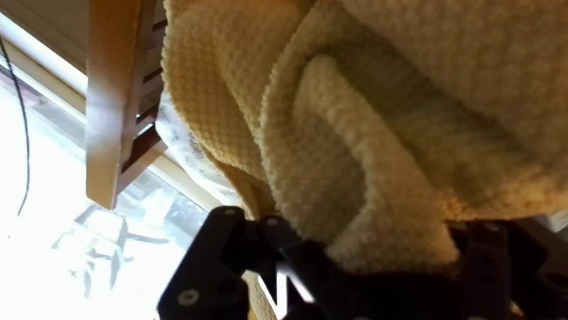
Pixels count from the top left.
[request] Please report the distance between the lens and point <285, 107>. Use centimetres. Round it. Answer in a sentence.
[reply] Point <285, 107> lies at roughly 10 centimetres from the camera.
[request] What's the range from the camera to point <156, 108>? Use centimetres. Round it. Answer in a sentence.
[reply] Measured from the camera, point <156, 108> is 64 centimetres away.
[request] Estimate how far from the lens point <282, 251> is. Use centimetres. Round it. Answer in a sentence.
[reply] In this image, the depth of point <282, 251> is roughly 10 centimetres.
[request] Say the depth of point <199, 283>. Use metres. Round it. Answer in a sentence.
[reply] In camera coordinates, point <199, 283> has a depth of 0.09 metres.
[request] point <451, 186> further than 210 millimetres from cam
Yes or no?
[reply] No.
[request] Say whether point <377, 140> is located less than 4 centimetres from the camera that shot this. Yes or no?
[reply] No.
